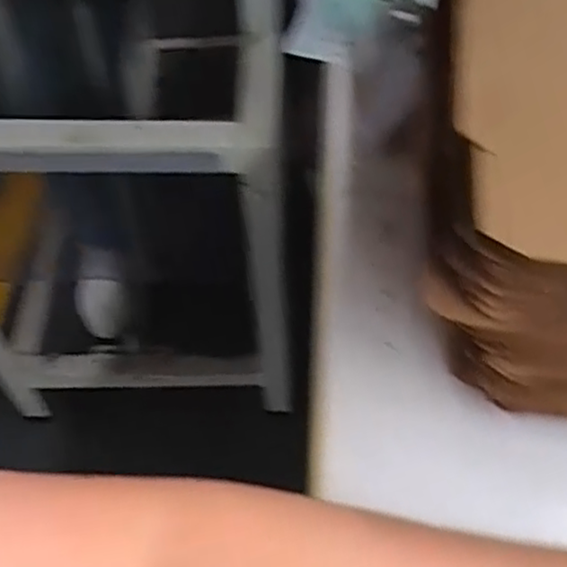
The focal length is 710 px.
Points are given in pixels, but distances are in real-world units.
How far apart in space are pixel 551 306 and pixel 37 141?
1.753 feet

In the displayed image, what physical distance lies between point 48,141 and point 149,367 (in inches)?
18.27

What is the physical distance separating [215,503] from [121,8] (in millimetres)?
867

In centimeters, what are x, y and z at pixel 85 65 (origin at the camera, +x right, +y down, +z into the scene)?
(-30.0, -33.5, 111.9)

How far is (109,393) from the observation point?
43.15 inches

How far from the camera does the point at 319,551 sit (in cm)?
33.8

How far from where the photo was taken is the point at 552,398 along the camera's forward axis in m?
0.399

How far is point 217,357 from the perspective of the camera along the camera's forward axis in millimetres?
1096

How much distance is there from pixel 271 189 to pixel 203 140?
9.1 centimetres

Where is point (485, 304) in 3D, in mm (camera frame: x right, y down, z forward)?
(103, 11, 354)

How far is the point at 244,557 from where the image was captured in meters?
0.328

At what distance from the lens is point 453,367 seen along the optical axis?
449 mm

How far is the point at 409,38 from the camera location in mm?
571

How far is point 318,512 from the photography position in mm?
349

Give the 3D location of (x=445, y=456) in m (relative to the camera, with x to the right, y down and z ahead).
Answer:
(0.106, 0.113, 0.458)

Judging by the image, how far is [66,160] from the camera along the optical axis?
721 millimetres

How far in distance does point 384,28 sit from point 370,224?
0.184m
